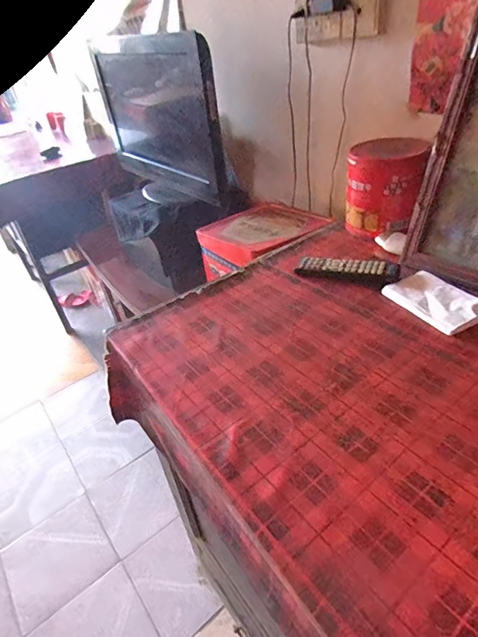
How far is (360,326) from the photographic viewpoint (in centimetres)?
60.2

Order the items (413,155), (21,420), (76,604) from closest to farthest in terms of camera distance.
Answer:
(413,155), (76,604), (21,420)

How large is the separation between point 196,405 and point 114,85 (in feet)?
4.036

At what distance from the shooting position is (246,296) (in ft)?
2.298

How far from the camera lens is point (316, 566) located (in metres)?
0.348

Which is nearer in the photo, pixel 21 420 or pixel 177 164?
pixel 177 164

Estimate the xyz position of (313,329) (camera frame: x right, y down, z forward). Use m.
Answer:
(0.115, 0.017, 0.612)

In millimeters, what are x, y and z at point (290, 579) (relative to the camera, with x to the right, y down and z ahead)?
(45, 229, 347)

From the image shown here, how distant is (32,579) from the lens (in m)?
1.223

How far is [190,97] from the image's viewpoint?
997 millimetres

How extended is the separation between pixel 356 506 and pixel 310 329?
11.08 inches

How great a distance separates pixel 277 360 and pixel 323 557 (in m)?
0.261

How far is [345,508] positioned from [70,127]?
2715mm

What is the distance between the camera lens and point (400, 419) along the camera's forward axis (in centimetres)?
46.3

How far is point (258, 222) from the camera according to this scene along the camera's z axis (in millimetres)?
1023

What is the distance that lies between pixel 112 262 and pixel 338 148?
3.065 ft

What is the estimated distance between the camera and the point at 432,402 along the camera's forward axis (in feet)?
1.562

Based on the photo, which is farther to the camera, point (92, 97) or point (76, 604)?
point (92, 97)

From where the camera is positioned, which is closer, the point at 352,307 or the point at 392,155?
the point at 352,307

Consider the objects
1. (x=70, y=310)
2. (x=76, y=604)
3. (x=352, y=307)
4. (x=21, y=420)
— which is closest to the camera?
(x=352, y=307)

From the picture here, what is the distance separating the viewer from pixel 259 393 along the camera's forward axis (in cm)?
51.7

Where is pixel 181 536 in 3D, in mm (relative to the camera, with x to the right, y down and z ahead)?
(-177, 670, 1215)

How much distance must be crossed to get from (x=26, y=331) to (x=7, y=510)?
1398 millimetres
